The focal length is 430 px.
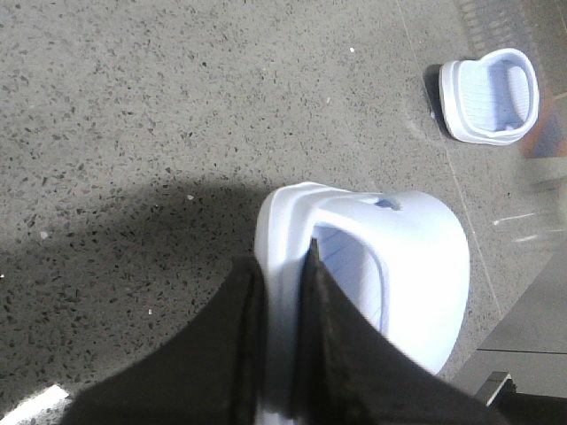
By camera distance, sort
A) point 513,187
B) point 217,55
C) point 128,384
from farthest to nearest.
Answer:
point 513,187, point 217,55, point 128,384

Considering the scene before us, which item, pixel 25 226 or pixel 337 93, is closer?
pixel 25 226

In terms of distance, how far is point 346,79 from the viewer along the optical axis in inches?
13.70

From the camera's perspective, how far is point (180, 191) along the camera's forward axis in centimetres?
22.7

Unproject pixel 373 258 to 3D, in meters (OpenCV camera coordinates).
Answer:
(0.033, 0.024, 0.162)

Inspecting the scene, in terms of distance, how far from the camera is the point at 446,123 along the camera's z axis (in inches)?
16.69

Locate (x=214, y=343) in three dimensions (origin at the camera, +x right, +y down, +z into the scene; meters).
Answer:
(-0.012, 0.026, 0.075)

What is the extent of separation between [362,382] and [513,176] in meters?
0.543

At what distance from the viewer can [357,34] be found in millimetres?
372

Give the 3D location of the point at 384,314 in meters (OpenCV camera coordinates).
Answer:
(0.038, 0.046, 0.164)

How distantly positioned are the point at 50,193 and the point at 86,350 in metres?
0.067

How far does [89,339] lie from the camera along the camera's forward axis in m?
0.184

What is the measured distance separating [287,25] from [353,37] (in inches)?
3.01

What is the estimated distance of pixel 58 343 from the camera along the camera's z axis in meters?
0.176

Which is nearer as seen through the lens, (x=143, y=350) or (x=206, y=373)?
(x=206, y=373)

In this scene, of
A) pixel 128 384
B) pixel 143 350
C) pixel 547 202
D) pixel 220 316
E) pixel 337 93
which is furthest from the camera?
pixel 547 202

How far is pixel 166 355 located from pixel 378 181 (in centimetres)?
29.3

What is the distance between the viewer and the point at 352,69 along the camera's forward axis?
35.6cm

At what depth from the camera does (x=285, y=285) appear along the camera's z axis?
11.9 cm

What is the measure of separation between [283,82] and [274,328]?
0.703 ft

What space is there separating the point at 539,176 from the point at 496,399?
0.301m

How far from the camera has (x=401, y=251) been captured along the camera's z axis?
165mm

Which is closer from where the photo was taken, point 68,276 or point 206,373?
point 206,373
